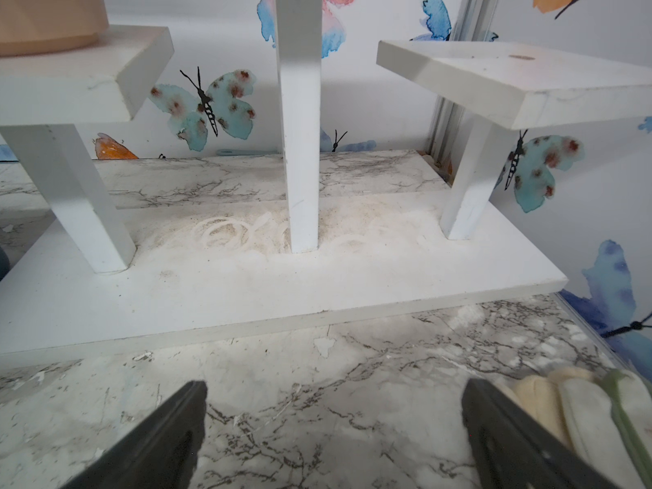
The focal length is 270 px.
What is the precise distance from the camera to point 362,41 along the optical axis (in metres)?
0.390

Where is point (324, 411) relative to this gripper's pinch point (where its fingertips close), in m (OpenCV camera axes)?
(-0.002, 0.049, 0.079)

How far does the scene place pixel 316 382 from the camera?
0.187 m

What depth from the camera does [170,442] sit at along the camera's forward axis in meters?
0.078

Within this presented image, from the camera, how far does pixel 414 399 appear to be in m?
0.182

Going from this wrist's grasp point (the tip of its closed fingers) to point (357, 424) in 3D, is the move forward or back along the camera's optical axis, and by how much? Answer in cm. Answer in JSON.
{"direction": "forward", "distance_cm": 7.4}

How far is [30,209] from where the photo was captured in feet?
0.987

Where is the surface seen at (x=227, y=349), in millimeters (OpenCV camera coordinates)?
(-71, 71, 200)

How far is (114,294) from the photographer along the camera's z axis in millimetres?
209

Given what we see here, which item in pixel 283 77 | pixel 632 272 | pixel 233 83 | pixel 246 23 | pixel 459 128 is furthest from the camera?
pixel 459 128

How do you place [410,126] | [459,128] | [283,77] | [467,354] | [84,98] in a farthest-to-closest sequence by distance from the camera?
[410,126] → [459,128] → [467,354] → [283,77] → [84,98]

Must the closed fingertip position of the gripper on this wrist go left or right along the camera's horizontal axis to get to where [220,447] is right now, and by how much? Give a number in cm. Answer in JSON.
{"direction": "left", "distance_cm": 6.2}

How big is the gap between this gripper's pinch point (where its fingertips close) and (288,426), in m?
0.092

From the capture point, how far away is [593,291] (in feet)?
0.888

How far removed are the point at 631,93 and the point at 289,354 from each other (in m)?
0.242

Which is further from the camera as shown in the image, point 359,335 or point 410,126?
point 410,126

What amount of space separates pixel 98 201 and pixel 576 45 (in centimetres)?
44.4

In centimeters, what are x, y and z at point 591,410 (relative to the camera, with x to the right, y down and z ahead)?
(15.7, 9.2, 16.2)

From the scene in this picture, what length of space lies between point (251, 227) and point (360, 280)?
0.400 ft

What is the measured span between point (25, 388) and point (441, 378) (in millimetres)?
270

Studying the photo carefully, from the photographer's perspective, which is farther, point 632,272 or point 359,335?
point 632,272

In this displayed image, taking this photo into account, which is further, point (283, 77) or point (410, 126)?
point (410, 126)

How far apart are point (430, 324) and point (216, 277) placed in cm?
18.0

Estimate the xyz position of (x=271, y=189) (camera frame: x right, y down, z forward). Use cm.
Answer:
(-7.2, -6.7, 36.2)

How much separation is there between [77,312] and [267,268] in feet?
0.444

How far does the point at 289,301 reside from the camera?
0.215m

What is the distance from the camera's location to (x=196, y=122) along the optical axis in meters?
0.420
